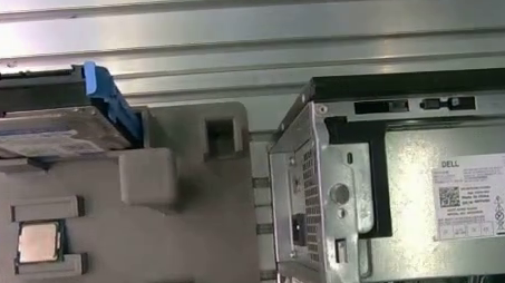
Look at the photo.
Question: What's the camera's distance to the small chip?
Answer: 35.6 cm

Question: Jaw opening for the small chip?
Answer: 3.5 cm

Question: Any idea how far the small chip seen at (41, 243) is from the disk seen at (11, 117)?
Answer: 15.5 cm

